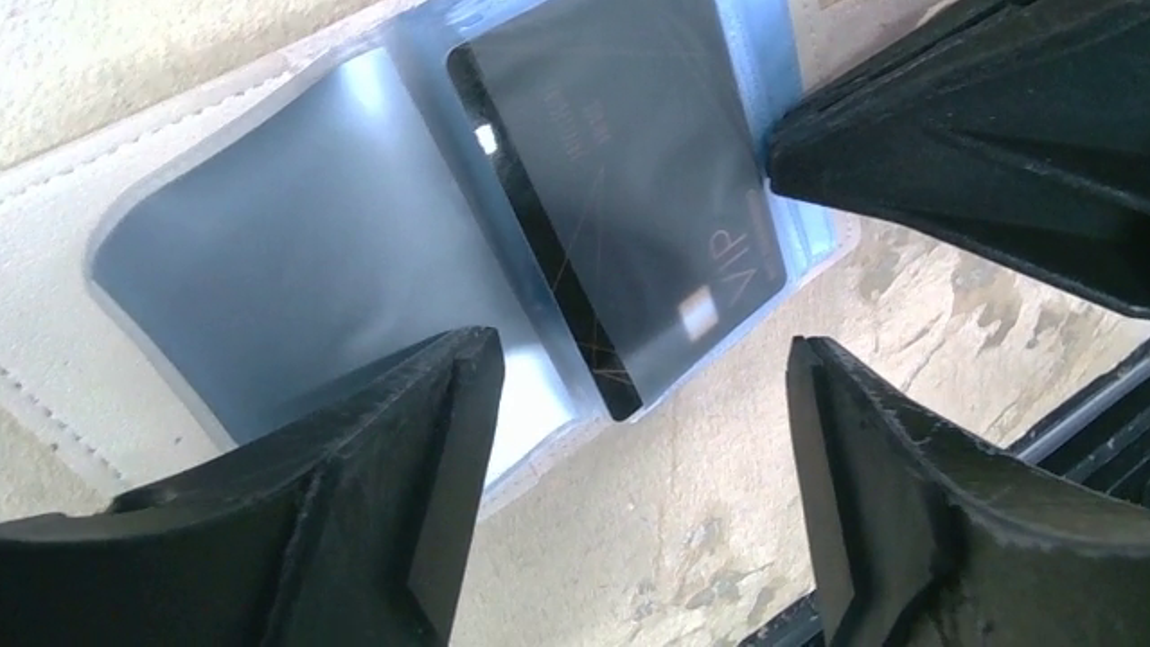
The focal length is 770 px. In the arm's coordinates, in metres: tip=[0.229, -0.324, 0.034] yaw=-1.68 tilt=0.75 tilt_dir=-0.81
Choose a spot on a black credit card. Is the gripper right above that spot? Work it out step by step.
Black credit card: at (595, 85)
Spot straight below the gripper: (611, 324)
Offset right in the picture: about -0.002 m
Offset up in the picture: about 0.049 m
Picture right, in the arm's axes = (cos(yaw), sin(yaw)) = (cos(-1.68), sin(-1.68)) = (-0.109, -0.994)
Picture up, in the arm's axes = (-sin(yaw), cos(yaw)) = (0.994, -0.109)
Move = offset right * picture right + offset up * picture up = -0.002 * (-0.109, -0.994) + 0.049 * (0.994, -0.109) = (0.049, -0.003) m
Target = tip + move = (0.229, -0.324) + (0.049, -0.003) = (0.278, -0.327) m
Length of the move = sqrt(0.049^2 + (-0.003)^2) = 0.049 m
Lined up (within 0.02 m)? 0.049 >= 0.02, so no
